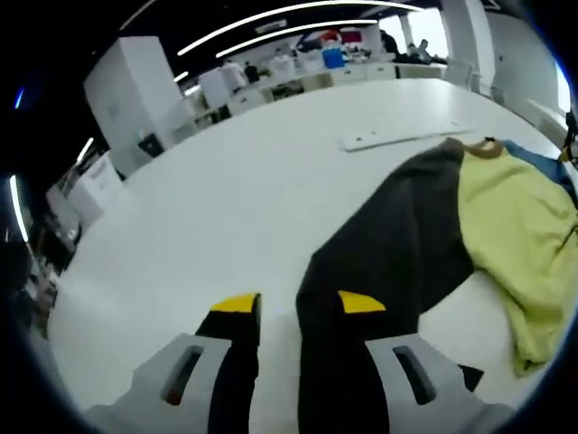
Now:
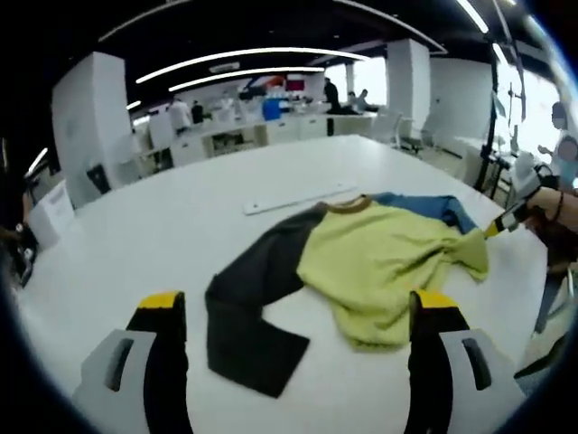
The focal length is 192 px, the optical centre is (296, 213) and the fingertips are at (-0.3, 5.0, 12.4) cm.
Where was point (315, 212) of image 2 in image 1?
[451, 151]
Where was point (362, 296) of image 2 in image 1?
[541, 289]
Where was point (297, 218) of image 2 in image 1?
[430, 156]
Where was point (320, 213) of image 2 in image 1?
[456, 153]
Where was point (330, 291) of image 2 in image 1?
[508, 278]
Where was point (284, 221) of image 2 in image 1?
[416, 160]
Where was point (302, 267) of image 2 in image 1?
[464, 229]
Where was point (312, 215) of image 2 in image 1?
[447, 154]
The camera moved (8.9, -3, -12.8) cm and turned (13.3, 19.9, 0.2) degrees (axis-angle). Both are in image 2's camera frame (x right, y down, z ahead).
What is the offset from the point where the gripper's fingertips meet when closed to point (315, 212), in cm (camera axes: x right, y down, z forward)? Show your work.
Same point in image 1: (451, 151)
Lens distortion: too large to triangulate
Depth by eye ≈ 38.4 cm
Right of the camera = (x - centre x) × depth / focal length = (315 - 296) × 38.4 / 192 = 3.8 cm
Down from the camera = (y - centre y) × depth / focal length = (212 - 213) × 38.4 / 192 = -0.2 cm
From the fingertips = (right, down, depth) - fingertips = (3.8, -0.2, 38.4) - (-0.3, 5.0, 12.4) = (4.1, -5.2, 26.0) cm
Would closing now pinch that exact spot? no
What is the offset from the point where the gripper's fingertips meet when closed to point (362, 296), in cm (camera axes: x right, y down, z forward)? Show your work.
Same point in image 1: (541, 289)
Lens distortion: too large to triangulate
Depth by eye ≈ 22.5 cm
Right of the camera ≈ 8.7 cm
Down from the camera ≈ 10.8 cm
From the fingertips = (right, down, depth) - fingertips = (8.7, 10.8, 22.5) - (-0.3, 5.0, 12.4) = (9.0, 5.8, 10.1) cm
Would closing now pinch that exact spot? no
